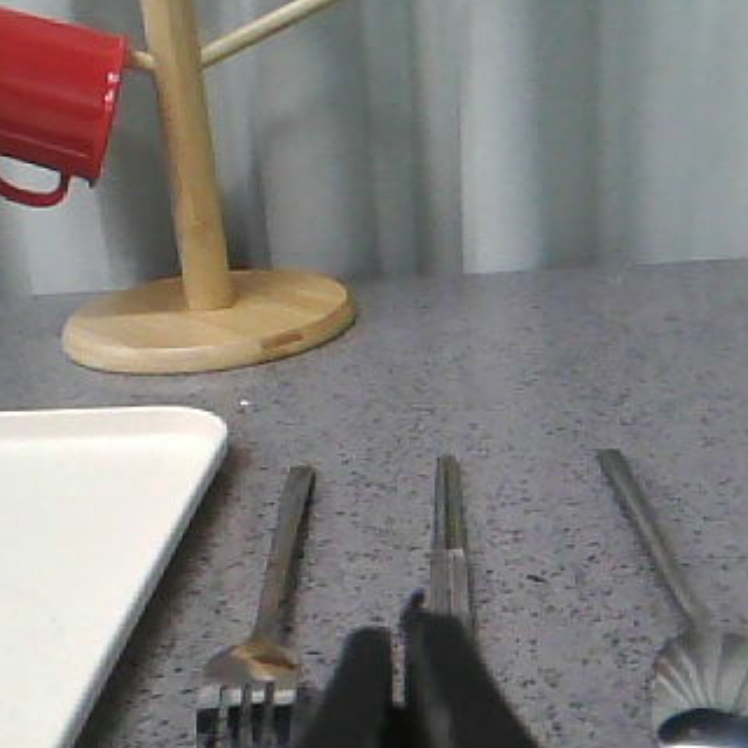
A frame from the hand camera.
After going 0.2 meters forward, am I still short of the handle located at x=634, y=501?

yes

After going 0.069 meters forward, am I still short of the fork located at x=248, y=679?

yes

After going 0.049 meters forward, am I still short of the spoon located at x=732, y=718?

yes

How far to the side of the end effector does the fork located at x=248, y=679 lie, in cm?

left 3.7 centimeters

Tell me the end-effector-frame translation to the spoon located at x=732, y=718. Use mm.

right 74 millimeters, down 89 millimeters, forward 121 millimeters

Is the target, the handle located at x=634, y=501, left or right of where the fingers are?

right

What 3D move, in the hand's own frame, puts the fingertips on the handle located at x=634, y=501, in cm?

right 7.7 centimeters, down 9.5 centimeters, forward 24.6 centimeters

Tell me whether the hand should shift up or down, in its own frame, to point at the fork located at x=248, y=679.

down

